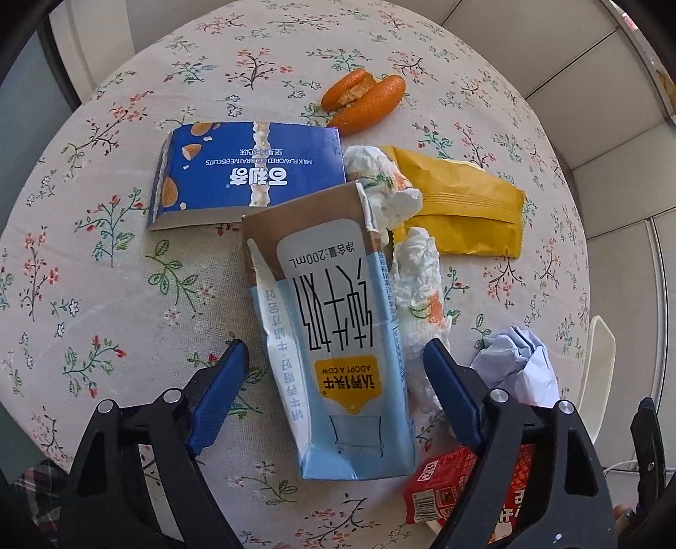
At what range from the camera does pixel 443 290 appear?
0.154 metres

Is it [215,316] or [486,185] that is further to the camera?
[486,185]

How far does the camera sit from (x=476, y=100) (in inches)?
8.39

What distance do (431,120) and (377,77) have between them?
0.195ft

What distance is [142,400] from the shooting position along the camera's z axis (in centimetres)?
9.3

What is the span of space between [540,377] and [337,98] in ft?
0.676

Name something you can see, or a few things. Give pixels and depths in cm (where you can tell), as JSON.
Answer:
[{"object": "yellow packet", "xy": [460, 207], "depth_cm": 14.8}, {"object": "white paper ball", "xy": [517, 367]}, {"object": "blue biscuit box", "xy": [249, 173], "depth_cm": 11.2}, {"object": "red cup-noodle container", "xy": [456, 482]}, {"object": "flattened light-blue milk carton", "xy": [333, 320], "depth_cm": 9.5}]

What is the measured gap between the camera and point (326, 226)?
0.309ft

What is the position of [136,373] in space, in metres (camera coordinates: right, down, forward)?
(-0.101, 0.049, 0.095)

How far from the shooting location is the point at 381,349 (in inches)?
3.38

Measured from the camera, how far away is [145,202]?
11.1 cm

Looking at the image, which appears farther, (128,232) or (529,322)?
(529,322)

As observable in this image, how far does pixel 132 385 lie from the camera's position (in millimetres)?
93

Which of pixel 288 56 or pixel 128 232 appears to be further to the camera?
pixel 288 56

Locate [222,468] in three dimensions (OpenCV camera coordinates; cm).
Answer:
(-6.0, 10.0, 9.8)

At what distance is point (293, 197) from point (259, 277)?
4.1 cm

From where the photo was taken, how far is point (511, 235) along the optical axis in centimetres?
16.6

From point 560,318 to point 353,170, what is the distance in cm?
25.5
